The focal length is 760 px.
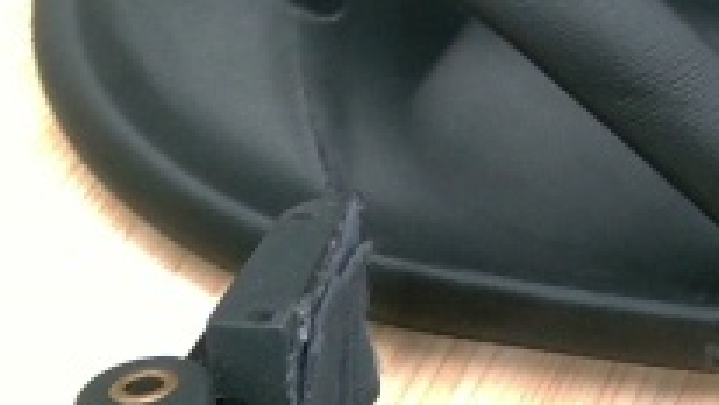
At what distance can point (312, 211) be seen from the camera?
9.6cm

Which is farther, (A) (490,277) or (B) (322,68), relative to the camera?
(B) (322,68)

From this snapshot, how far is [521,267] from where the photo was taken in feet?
0.47

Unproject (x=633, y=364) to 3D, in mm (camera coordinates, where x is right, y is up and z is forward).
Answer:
(62, -37, 163)

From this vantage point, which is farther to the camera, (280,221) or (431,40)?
(431,40)

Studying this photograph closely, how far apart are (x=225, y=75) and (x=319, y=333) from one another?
9.4cm

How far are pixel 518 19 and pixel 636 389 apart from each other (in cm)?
9.1

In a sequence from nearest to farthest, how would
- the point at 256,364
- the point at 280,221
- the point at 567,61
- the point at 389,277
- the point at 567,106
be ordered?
the point at 256,364
the point at 280,221
the point at 567,61
the point at 389,277
the point at 567,106

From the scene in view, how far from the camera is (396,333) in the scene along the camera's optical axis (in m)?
0.16

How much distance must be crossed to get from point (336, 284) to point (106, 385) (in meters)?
0.03

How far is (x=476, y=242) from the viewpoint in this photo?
145 millimetres

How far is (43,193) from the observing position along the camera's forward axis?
16.7 centimetres

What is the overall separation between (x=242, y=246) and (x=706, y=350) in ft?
0.32

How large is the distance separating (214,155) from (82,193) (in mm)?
35

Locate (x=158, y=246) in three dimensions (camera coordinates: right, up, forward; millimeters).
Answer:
(-41, -9, 164)

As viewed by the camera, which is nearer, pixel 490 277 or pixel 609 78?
pixel 609 78

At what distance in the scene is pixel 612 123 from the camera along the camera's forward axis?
4.63 inches

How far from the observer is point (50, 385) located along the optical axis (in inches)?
5.85

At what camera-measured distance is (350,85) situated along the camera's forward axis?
0.17 metres

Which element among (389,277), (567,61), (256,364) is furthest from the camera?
(389,277)

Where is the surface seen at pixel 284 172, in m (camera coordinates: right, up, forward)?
(-0.014, 0.005, 0.148)

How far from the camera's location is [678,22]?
0.12 metres
